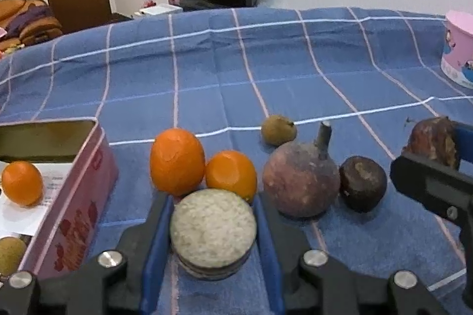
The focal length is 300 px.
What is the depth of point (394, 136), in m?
0.241
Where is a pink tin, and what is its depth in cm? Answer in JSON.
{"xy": [468, 62], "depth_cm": 29.1}
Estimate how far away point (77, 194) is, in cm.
17.2
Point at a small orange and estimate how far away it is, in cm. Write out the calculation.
Position in the image: (231, 171)
Opposite edges: (207, 164), (257, 181)
Size in pixels = √((257 − 207)² + (181 − 164)²) = 53 px
Physical size ≈ 3.5 cm
Depth = focal length × physical size ÷ size in pixels = 300 × 3.5 ÷ 53 = 19.8 cm
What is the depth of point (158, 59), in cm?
38.2
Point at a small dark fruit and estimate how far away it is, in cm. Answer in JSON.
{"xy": [363, 180], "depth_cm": 17.6}
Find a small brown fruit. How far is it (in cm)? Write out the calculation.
Position in the image: (277, 129)
Opposite edges: (262, 136), (293, 123)
Size in pixels = √((293 − 262)² + (136 − 123)²) = 34 px
Physical size ≈ 2.8 cm
Depth = focal length × physical size ÷ size in pixels = 300 × 2.8 ÷ 34 = 24.7 cm
